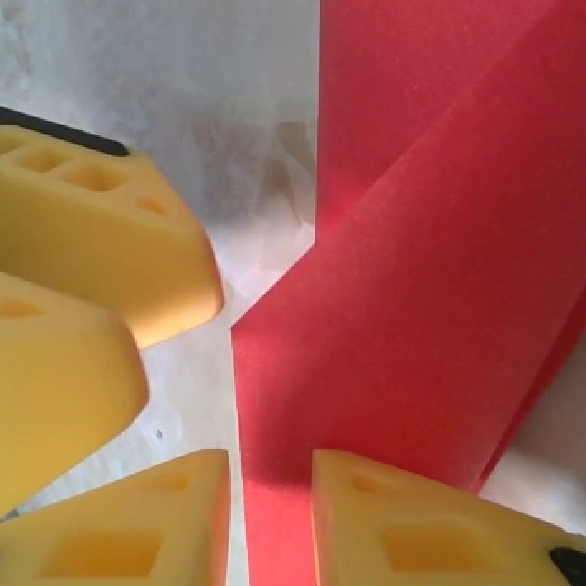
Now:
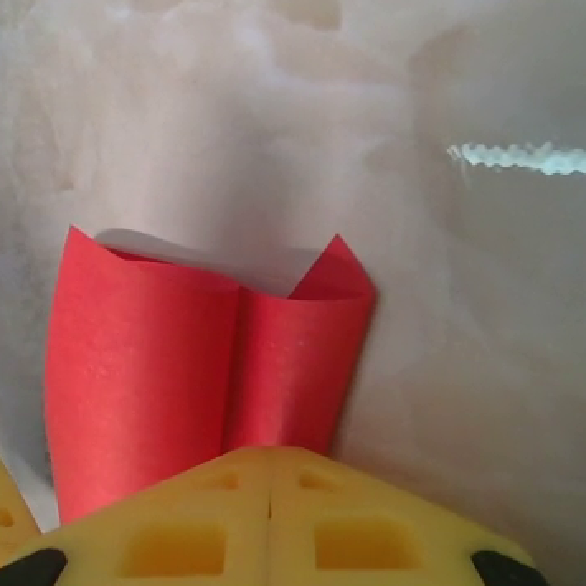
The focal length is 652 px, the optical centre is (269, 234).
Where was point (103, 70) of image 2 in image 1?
out of view
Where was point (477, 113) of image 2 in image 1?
out of view
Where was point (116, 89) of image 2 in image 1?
out of view
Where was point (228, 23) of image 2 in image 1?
out of view
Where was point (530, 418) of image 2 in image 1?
out of view
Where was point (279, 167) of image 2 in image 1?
out of view
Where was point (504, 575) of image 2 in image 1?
on the gripper
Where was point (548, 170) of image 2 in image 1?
out of view
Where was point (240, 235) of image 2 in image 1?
out of view
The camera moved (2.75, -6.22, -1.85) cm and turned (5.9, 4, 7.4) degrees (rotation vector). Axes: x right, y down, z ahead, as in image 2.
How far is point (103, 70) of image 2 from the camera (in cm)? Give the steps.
Match in image 1: out of view, so can't triangulate
Estimated depth ≈ 12.9 cm
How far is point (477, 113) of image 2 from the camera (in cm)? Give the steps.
Match in image 1: out of view, so can't triangulate
Estimated depth ≈ 7.0 cm
